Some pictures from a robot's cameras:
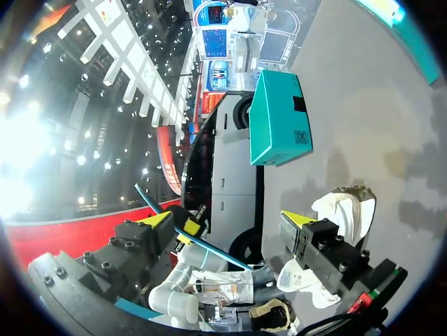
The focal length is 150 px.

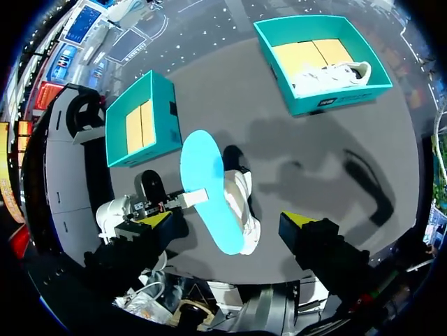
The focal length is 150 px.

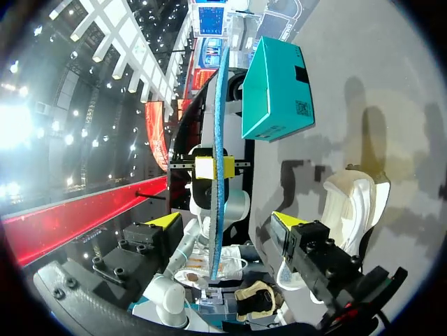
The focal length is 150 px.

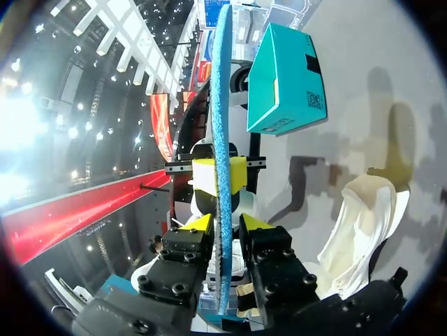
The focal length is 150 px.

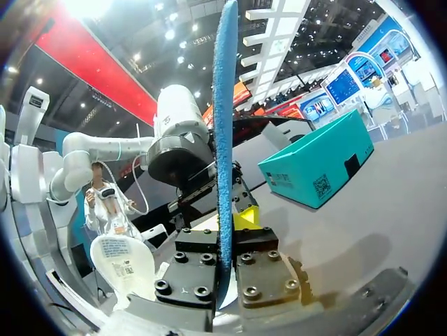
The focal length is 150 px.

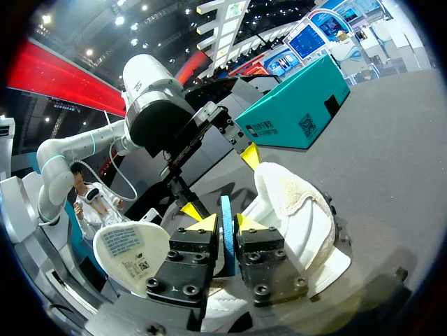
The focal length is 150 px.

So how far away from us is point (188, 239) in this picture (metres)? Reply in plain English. Point (188, 239) lies at roughly 0.07 metres from the camera.
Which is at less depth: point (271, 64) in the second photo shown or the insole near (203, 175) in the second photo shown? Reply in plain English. Checking point (271, 64) in the second photo shown against the insole near (203, 175) in the second photo shown, the one with less depth is the insole near (203, 175) in the second photo shown.
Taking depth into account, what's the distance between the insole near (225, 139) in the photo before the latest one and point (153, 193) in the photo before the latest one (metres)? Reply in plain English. The actual distance between the insole near (225, 139) in the photo before the latest one and point (153, 193) in the photo before the latest one is close to 2.79 metres.
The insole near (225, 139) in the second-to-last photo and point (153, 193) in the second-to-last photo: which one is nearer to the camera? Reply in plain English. Of the insole near (225, 139) in the second-to-last photo and point (153, 193) in the second-to-last photo, the camera is closer to the insole near (225, 139) in the second-to-last photo.
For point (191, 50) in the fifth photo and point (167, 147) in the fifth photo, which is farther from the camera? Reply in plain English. Between point (191, 50) in the fifth photo and point (167, 147) in the fifth photo, the object deeper in the scene is point (191, 50) in the fifth photo.
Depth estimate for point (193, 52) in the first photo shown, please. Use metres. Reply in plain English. The estimated depth of point (193, 52) in the first photo shown from the camera is 6.52 metres.
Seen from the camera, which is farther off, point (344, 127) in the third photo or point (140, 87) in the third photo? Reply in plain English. In terms of distance to the camera, between point (344, 127) in the third photo and point (140, 87) in the third photo the larger belongs to point (140, 87) in the third photo.
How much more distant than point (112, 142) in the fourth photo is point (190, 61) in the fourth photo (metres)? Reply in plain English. The depth of point (190, 61) in the fourth photo exceeds that of point (112, 142) in the fourth photo by 1.66 metres.
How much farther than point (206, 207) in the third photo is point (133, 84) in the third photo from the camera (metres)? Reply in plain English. The depth gap between point (206, 207) in the third photo and the farther point (133, 84) in the third photo is 4.50 metres.
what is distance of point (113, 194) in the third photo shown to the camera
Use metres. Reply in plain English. Along the camera's viewing axis, point (113, 194) in the third photo shown is 4.49 metres out.
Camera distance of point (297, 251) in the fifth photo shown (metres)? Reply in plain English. Point (297, 251) in the fifth photo shown sits 0.19 metres from the camera.
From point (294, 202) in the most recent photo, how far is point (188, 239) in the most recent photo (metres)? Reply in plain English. Between point (294, 202) in the most recent photo and point (188, 239) in the most recent photo, the distance is 0.07 metres.
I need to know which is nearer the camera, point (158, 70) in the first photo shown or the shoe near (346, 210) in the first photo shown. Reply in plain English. From the camera's viewpoint, the closer of point (158, 70) in the first photo shown and the shoe near (346, 210) in the first photo shown is the shoe near (346, 210) in the first photo shown.
